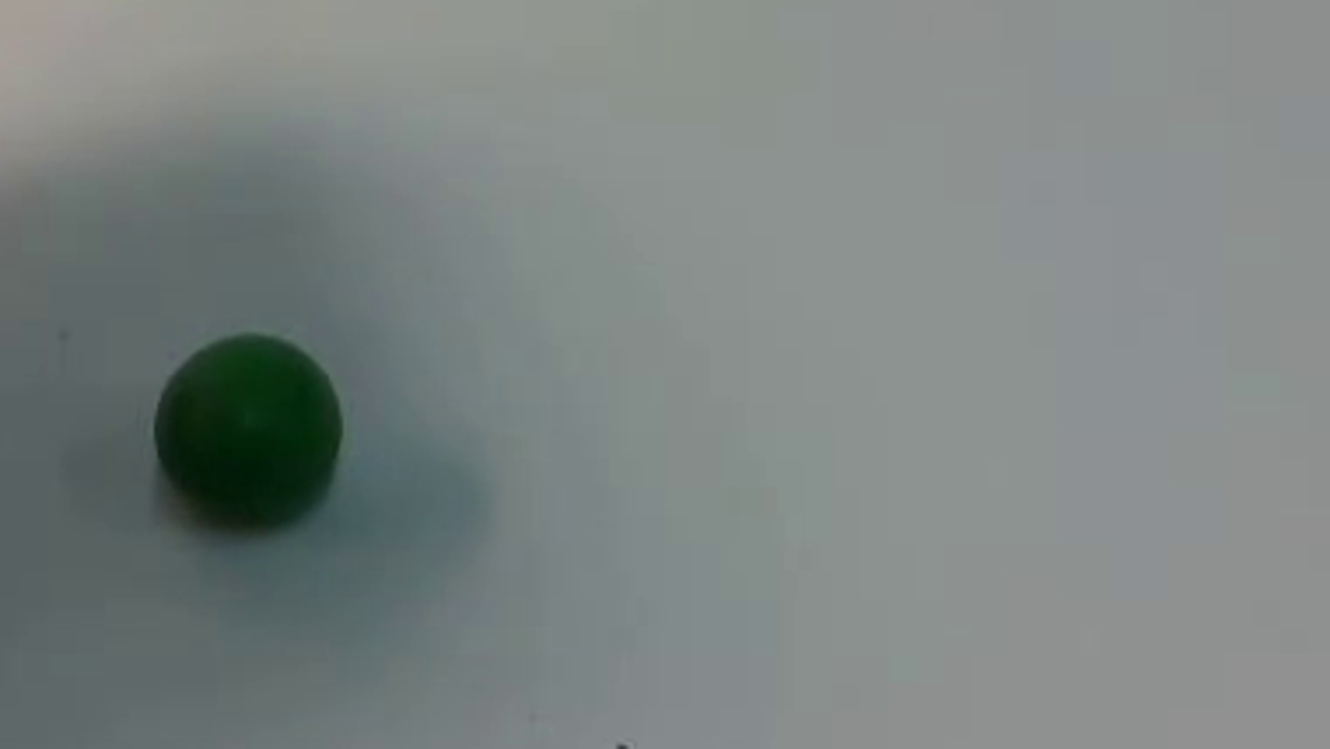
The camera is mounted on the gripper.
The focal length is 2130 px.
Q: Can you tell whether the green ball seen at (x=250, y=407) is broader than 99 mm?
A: no
